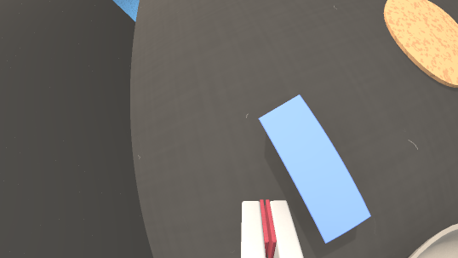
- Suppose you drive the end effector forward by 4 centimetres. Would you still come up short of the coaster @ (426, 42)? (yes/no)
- No
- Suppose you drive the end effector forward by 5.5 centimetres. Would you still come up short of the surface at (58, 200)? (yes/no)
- Yes
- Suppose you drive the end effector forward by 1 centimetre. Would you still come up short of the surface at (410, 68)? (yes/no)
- Yes
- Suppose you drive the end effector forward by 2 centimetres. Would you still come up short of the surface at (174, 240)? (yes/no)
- No
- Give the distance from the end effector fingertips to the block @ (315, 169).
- Approx. 3.2 centimetres
